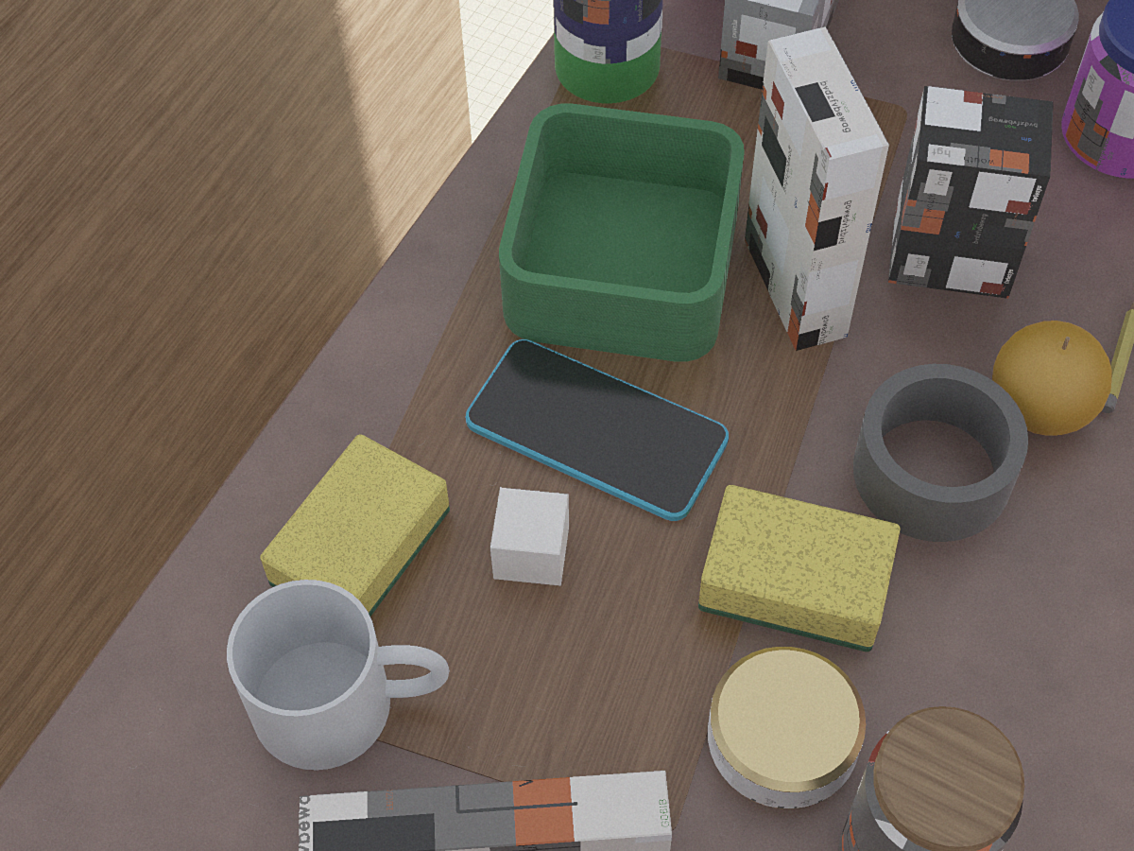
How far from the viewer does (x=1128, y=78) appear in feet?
3.647

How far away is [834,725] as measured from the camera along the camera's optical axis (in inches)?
36.98

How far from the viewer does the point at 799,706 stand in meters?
0.945

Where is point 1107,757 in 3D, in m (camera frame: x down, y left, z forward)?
(0.186, -0.302, 0.966)

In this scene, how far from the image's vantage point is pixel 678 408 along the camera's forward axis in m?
1.080

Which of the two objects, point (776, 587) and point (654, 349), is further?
point (654, 349)

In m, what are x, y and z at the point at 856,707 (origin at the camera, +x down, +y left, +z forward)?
(0.154, -0.159, 0.945)

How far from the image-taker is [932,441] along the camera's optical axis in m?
1.077

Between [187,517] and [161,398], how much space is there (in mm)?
194

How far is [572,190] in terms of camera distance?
3.876 ft

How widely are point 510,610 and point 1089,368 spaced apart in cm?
37.4

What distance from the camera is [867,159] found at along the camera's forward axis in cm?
96.3

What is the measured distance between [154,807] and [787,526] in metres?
0.391

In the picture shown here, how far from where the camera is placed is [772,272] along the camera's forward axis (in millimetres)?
1116

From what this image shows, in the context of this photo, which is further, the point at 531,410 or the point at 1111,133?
the point at 1111,133

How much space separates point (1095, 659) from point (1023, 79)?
1.464 feet

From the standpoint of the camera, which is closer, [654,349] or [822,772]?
[822,772]
